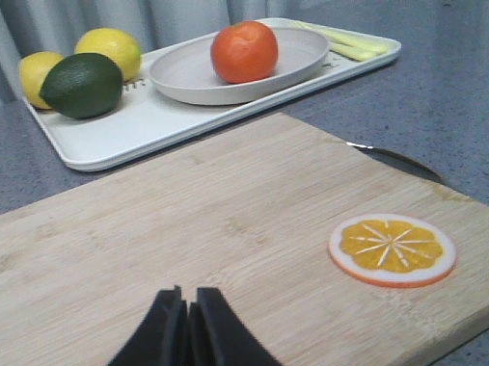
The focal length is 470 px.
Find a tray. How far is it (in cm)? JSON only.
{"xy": [147, 122], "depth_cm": 47.5}
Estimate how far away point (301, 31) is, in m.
0.555
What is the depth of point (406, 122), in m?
0.380
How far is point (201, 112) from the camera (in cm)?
47.5
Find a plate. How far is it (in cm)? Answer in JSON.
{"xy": [183, 74], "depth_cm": 57.8}
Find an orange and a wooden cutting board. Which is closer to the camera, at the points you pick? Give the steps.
Orange: pixel (243, 48), depth ≈ 46.8 cm
Wooden cutting board: pixel (4, 312), depth ≈ 25.5 cm
Depths: 25.5 < 46.8
Closer to the camera: wooden cutting board
